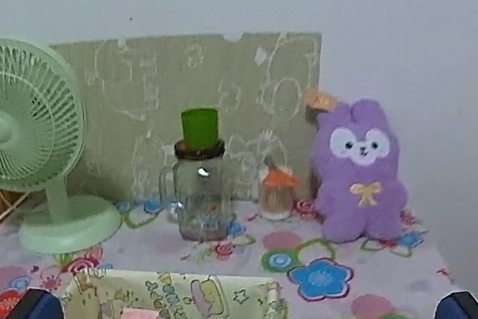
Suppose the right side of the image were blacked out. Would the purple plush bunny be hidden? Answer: yes
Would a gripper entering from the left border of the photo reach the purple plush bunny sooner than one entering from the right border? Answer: no
